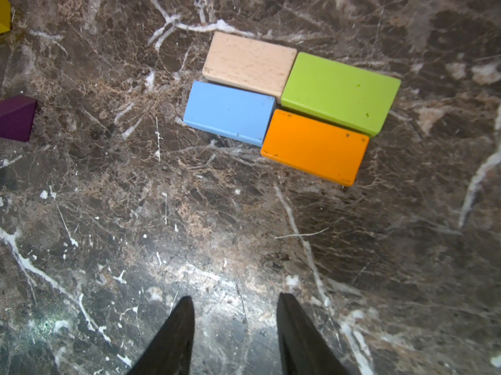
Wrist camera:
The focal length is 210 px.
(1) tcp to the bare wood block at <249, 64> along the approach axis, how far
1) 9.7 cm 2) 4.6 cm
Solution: 1
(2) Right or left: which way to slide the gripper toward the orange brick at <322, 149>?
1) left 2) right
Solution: 2
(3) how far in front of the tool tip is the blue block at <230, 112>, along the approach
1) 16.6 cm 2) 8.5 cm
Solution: 2
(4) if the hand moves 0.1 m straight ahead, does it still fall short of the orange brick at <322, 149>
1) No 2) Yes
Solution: 1
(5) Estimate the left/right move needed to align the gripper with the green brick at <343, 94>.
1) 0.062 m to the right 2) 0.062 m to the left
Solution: 1
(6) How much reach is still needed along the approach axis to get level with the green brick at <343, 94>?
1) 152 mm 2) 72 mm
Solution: 2
